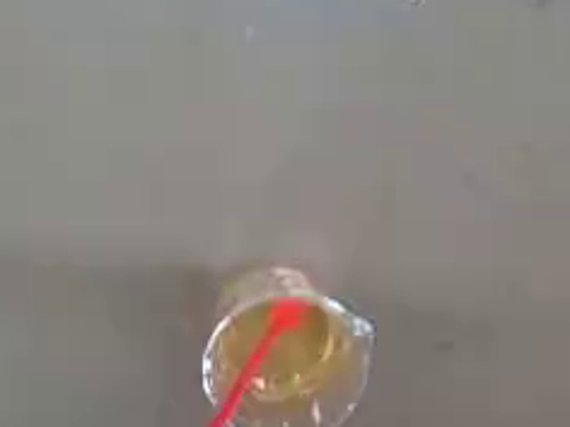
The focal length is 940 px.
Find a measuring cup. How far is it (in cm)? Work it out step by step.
Pixel: (303, 394)
Edges: (210, 337), (366, 381)
Apparent span = √((366 − 210)² + (381 − 337)²) = 162 px
True span ≈ 8.8 cm
Depth = focal length × true span ÷ apparent span = 940 × 8.8 ÷ 162 = 51.1 cm
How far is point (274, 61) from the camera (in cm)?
50.4
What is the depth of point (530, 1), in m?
0.51
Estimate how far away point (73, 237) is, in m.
0.52
